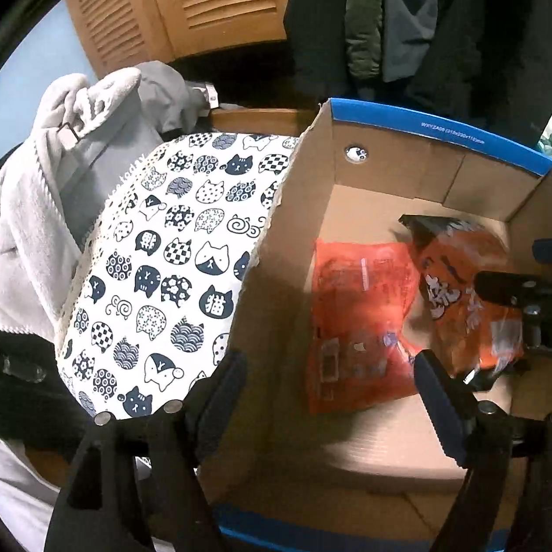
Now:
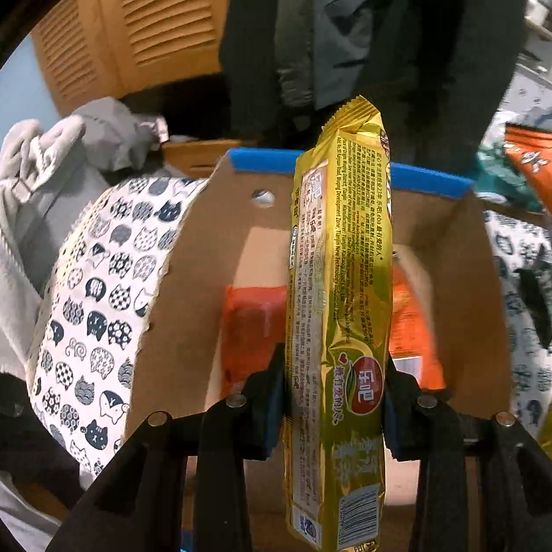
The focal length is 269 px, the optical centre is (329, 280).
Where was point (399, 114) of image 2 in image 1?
[462, 95]
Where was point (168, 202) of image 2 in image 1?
[236, 156]
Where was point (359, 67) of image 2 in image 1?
[425, 46]
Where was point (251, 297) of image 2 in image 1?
[345, 252]
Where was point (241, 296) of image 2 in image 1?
[333, 251]
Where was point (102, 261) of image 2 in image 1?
[156, 213]
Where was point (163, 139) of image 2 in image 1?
[212, 105]
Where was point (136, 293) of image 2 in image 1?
[198, 246]
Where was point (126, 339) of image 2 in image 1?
[184, 296]
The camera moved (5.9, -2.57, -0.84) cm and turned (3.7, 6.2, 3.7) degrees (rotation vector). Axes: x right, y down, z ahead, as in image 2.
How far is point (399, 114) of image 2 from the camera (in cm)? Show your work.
In image 1: (462, 95)
Lens distortion: too large to triangulate
Depth by eye ≈ 45.4 cm
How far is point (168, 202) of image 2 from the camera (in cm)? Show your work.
In image 1: (236, 156)
Lens distortion: too large to triangulate
Depth by eye ≈ 31.3 cm
